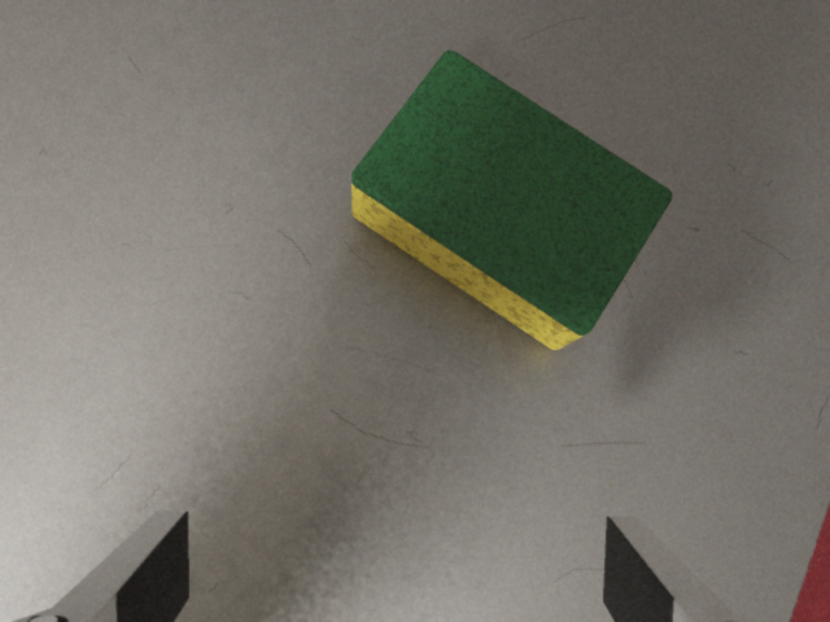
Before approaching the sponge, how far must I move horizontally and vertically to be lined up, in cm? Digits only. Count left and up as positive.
[-3.8, 9.6]

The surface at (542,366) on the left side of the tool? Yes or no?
No

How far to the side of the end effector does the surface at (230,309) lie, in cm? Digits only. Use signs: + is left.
6.5

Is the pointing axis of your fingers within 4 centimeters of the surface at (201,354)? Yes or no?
No

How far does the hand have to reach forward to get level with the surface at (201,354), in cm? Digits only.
8.5

